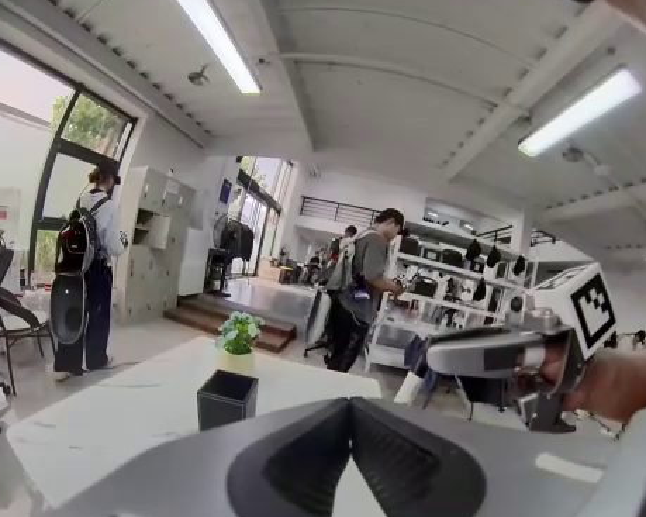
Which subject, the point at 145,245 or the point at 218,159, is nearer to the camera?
the point at 145,245

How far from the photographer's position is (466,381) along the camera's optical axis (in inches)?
6.52

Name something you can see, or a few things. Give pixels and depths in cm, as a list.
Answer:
- holder (225, 399): 28.2 cm

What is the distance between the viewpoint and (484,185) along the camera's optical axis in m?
2.650

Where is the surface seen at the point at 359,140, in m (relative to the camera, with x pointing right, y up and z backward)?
(0.473, 1.636, -2.775)

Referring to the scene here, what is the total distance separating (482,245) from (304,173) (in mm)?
3825

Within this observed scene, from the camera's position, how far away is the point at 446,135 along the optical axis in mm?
2130

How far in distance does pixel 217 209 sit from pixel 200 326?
255.3 centimetres

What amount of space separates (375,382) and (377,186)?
447.8 cm

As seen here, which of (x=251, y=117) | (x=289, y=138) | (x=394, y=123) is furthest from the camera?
(x=289, y=138)

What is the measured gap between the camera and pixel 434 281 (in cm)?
244.2

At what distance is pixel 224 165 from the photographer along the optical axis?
4.066 meters

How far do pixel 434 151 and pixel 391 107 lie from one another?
35.30 inches

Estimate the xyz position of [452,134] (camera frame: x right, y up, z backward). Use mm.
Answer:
(1426, 1476, -2067)

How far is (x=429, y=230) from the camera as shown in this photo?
2.290 metres

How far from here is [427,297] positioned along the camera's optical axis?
2369 millimetres

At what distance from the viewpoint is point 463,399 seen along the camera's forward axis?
68.21 inches

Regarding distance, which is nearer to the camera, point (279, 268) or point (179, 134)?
point (179, 134)
